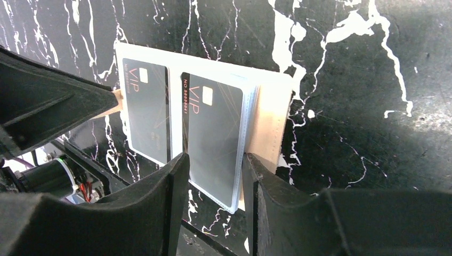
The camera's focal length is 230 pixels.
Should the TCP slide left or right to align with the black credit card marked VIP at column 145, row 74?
left
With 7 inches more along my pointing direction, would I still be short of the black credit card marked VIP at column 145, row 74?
no
